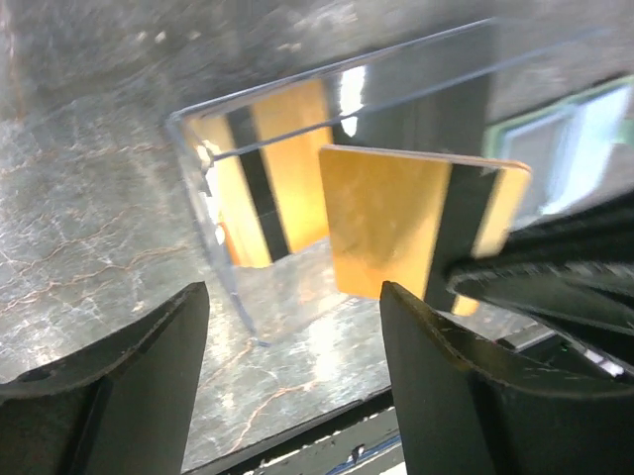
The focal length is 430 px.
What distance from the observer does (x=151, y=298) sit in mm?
222

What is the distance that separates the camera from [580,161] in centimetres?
36.4

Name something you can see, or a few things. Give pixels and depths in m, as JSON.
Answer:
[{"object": "tray", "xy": [567, 148], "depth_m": 0.344}]

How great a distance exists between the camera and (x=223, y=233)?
21.9cm

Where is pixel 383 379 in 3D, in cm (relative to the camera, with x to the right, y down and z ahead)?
(5.9, 12.7, 38.6)

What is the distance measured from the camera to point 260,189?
20.9cm

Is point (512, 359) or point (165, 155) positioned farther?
point (165, 155)

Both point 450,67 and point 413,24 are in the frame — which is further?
point 450,67

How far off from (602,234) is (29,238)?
0.209 meters

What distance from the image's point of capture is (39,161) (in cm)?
16.5

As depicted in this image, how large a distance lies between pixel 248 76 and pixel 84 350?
143 mm

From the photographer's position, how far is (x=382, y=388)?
393mm

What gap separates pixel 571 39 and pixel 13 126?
1.069 feet

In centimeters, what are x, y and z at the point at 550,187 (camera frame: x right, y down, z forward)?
(19.2, -4.1, 36.0)

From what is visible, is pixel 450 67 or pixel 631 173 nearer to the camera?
pixel 450 67

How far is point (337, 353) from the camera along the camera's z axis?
0.330 meters

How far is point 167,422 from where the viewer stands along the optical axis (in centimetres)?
10.1

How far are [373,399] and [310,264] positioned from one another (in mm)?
192
